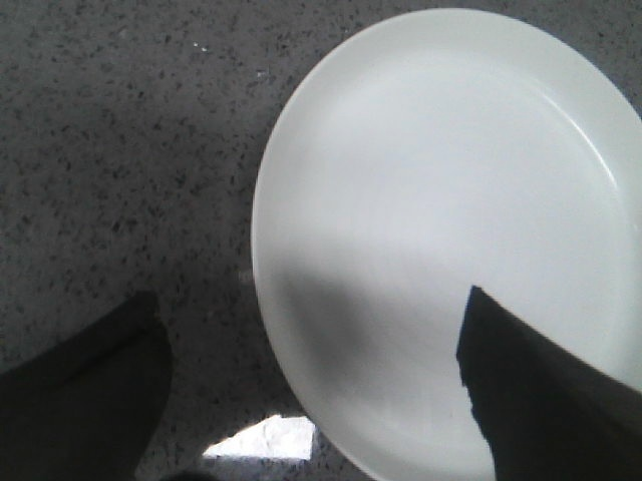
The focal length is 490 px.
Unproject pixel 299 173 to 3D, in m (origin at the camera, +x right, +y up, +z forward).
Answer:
(-0.008, 0.017, 0.185)

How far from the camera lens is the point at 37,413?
0.221 ft

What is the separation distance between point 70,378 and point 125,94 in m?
0.135

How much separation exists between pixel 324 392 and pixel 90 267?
0.092 metres

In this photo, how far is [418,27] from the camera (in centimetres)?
20.3

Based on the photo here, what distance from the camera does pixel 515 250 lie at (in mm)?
215

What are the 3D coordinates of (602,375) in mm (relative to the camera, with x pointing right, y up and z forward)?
(45, -25, 80)

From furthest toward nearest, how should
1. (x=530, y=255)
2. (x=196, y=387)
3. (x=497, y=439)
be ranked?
(x=530, y=255) → (x=196, y=387) → (x=497, y=439)

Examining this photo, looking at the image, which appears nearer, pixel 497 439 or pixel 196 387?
pixel 497 439

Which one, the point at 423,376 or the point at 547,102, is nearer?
the point at 423,376

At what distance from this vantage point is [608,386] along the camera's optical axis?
0.076 metres

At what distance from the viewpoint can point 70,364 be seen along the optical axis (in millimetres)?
77

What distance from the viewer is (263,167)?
0.561 ft

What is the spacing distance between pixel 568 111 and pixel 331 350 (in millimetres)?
160

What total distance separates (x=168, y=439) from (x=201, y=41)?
0.147 meters

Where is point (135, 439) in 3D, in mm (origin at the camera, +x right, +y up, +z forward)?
(-35, -42, 93)

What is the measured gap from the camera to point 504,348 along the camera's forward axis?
95mm

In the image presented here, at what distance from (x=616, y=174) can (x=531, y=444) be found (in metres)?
0.194

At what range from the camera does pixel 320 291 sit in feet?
0.624

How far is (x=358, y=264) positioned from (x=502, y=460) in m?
0.107

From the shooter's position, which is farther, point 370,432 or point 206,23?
point 206,23

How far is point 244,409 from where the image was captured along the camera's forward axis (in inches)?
6.88

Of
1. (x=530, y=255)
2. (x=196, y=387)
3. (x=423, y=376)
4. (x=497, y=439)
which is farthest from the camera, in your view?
(x=530, y=255)
